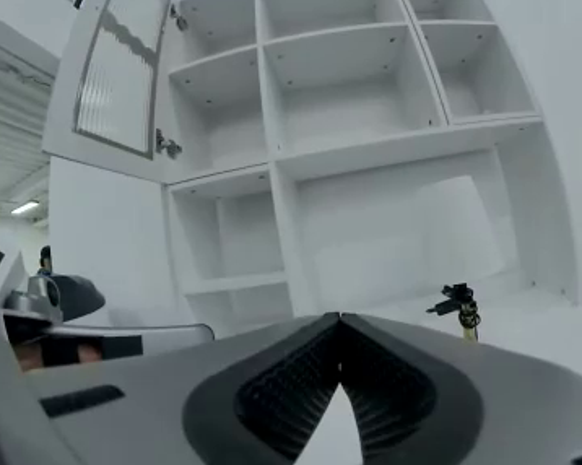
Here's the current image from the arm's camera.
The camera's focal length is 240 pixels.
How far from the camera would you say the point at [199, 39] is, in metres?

0.756

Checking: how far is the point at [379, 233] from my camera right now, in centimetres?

72.4

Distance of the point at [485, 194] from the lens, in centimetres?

63.6

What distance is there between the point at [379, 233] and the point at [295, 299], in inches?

14.3

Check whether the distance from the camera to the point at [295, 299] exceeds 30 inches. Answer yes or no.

No

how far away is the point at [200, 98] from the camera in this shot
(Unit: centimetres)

74.3

